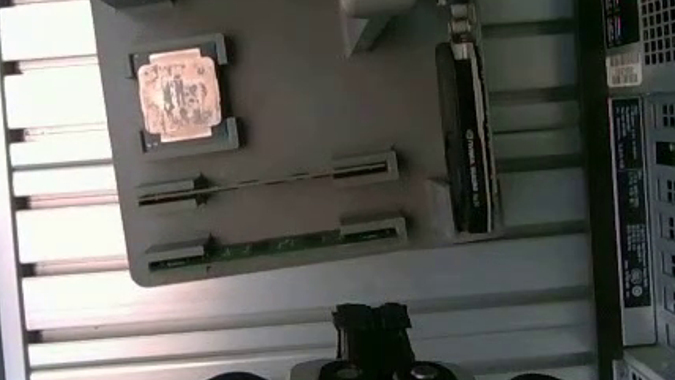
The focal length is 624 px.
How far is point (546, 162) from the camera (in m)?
0.364
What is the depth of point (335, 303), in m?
0.360
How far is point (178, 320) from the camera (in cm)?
36.1
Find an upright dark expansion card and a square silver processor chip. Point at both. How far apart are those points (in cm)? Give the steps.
Upright dark expansion card: pixel (469, 134), depth ≈ 28.6 cm
Square silver processor chip: pixel (180, 93), depth ≈ 34.1 cm
Gap in the image plane ≈ 14.8 cm
Depth gap = 34.1 − 28.6 = 5.5 cm
Total distance = √(gap in the image plane² + depth gap²) = √(14.8² + 5.5²) = 15.8 cm
